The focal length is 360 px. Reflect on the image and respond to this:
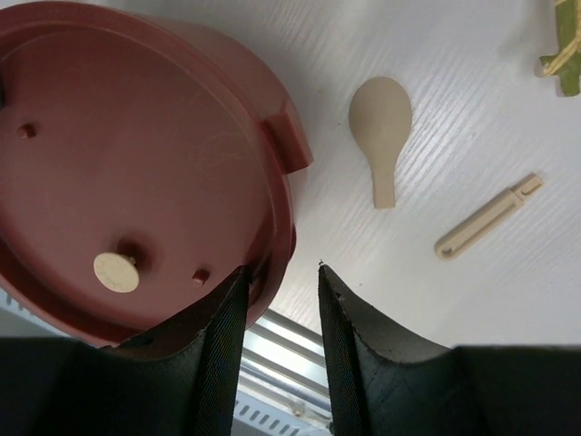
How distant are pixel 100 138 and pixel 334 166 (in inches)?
5.10

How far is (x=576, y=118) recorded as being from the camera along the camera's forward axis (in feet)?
0.615

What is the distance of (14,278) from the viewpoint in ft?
0.547

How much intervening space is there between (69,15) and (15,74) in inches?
1.45

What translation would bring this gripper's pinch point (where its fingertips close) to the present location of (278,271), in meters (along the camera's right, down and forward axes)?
(-0.001, 0.000, -0.006)

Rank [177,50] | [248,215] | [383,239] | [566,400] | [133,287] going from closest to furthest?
[566,400] → [177,50] → [248,215] → [133,287] → [383,239]

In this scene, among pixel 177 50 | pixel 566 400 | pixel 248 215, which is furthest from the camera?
pixel 248 215

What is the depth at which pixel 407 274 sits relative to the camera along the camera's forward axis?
9.67 inches

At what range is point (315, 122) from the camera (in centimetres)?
20.8

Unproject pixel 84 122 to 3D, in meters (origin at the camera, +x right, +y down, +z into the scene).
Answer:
(-0.080, -0.039, 0.138)

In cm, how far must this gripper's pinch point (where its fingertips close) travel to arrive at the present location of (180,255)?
4.5

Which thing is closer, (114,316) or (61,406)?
(61,406)

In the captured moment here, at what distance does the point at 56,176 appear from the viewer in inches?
5.93

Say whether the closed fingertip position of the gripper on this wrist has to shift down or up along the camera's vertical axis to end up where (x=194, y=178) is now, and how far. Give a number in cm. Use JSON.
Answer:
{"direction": "up", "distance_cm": 3.7}

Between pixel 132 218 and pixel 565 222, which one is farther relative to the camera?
pixel 565 222

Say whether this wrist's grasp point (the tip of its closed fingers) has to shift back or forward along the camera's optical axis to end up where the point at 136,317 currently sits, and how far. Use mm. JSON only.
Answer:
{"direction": "forward", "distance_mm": 27}

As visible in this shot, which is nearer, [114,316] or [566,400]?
[566,400]

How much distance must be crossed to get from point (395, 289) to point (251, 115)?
180 mm

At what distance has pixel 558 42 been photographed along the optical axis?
154 millimetres

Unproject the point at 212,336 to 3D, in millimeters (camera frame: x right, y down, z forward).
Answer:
(-18, 26, 81)

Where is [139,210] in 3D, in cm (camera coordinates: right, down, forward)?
(-6.4, -0.5, 15.1)

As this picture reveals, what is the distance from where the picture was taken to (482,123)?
0.195 meters

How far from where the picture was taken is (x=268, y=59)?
19.7 centimetres

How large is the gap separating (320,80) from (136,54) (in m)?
0.105

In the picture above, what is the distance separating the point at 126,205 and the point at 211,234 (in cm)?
3.9

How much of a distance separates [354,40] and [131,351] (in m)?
0.181

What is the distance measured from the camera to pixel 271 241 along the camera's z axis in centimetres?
13.9
